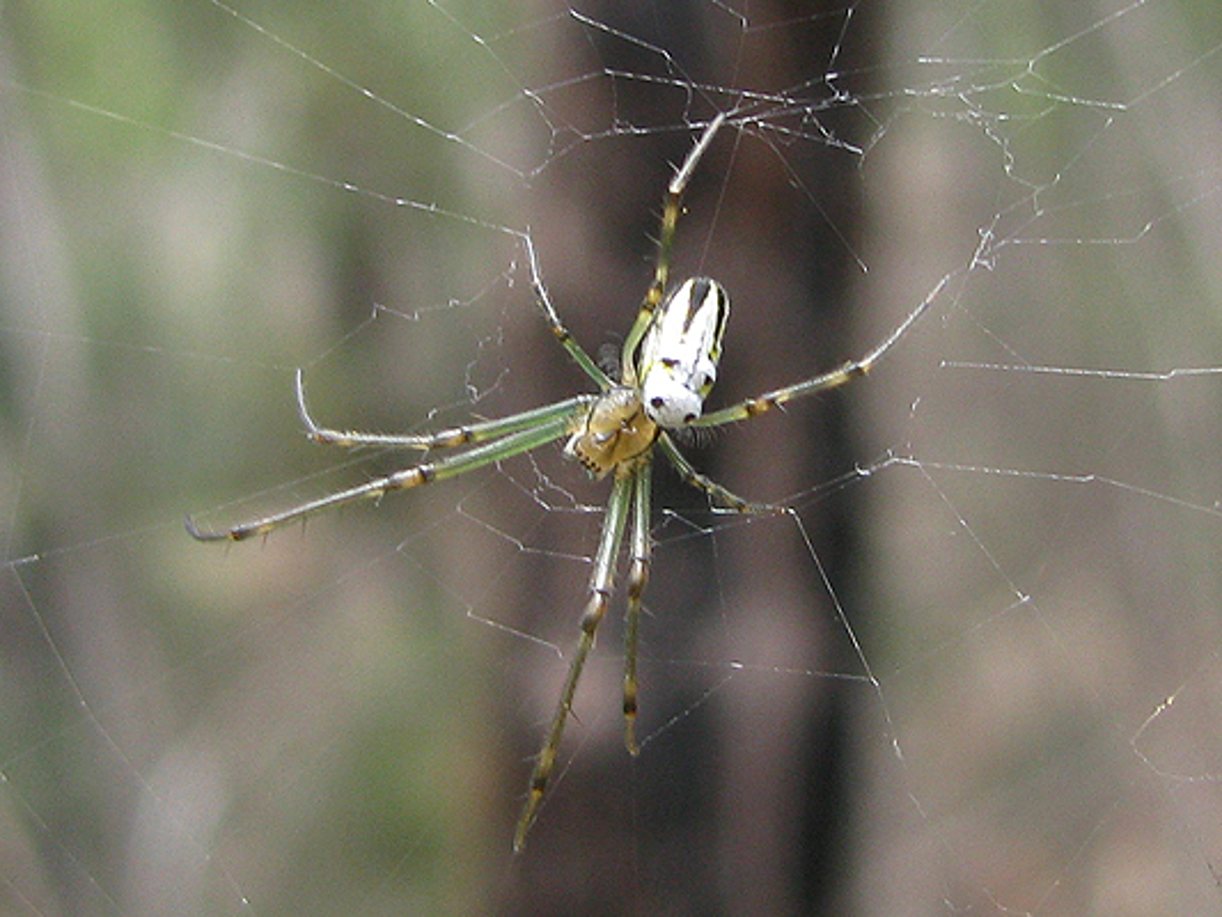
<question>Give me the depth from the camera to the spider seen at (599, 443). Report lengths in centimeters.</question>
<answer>The distance between the lens and the spider seen at (599, 443) is 8.7 centimeters.</answer>
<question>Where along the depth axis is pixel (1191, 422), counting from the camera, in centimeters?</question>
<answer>Pixel (1191, 422) appears at a camera distance of 10.7 centimeters.</answer>
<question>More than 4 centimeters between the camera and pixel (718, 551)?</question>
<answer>Yep</answer>
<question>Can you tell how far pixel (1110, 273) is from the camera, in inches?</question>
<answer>From the viewpoint of this photo, pixel (1110, 273) is 4.5 inches away.</answer>
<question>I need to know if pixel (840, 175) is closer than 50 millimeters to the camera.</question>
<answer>Nope</answer>
